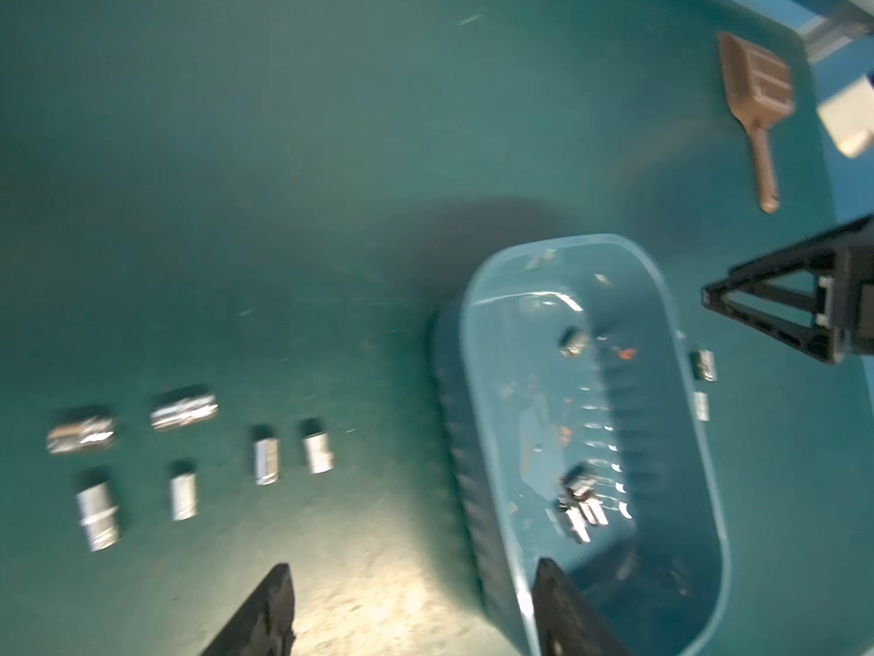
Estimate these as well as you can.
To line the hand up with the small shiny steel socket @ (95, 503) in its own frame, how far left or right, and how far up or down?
left by 14.2 cm; down by 5.5 cm
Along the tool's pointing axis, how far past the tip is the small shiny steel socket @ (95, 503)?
6.0 cm
